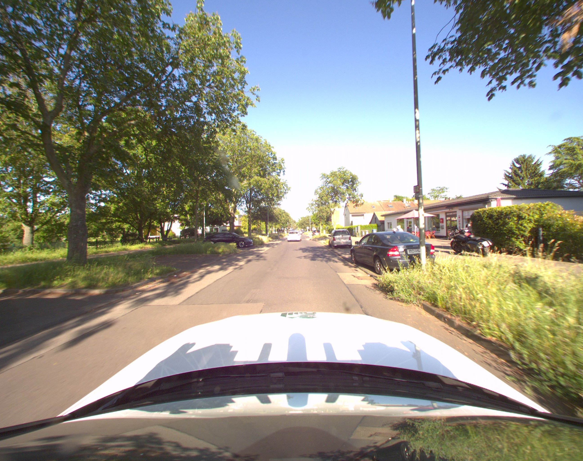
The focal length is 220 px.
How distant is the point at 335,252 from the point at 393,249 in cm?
867

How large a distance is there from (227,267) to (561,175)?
54500mm

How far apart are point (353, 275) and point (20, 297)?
9286 mm

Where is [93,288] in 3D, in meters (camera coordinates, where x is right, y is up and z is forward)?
(-5.69, -1.65, 6.15)

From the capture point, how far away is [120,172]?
837 cm

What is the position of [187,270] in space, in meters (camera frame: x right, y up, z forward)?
(-4.57, -1.74, 9.23)

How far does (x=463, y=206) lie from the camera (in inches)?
739

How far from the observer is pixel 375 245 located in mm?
7852

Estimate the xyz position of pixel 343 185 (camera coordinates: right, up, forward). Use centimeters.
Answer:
(553, 494, 2521)

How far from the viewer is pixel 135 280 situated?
6.87m

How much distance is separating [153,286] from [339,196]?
854 inches

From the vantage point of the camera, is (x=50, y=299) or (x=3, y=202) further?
(x=3, y=202)

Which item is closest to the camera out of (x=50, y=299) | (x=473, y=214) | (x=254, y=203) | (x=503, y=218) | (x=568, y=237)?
(x=50, y=299)

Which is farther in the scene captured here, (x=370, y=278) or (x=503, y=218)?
(x=503, y=218)

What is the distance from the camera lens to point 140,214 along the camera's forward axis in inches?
896

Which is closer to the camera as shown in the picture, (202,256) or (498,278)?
(498,278)

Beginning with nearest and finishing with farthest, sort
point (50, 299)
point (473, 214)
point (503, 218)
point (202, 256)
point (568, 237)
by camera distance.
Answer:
point (50, 299)
point (568, 237)
point (503, 218)
point (473, 214)
point (202, 256)

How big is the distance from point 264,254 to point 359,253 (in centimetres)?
721

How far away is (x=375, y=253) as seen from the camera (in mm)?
7460

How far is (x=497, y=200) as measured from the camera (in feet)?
53.0

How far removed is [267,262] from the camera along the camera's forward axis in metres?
10.8

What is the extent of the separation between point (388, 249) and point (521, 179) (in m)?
68.1

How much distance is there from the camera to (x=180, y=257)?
13913mm
